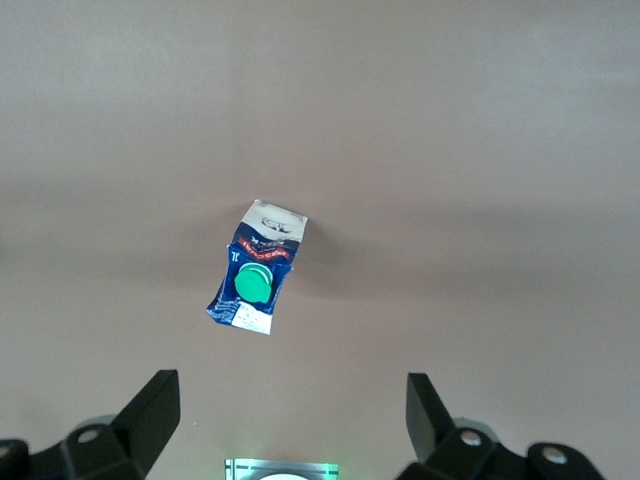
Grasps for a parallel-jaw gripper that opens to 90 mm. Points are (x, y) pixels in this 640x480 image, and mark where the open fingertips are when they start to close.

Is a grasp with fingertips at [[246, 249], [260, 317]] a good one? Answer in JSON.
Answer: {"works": false, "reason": "too_narrow"}

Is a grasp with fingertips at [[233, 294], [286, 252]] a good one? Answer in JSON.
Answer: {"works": false, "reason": "finger_hits_object"}

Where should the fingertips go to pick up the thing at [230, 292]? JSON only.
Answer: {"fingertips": [[216, 274], [290, 294]]}

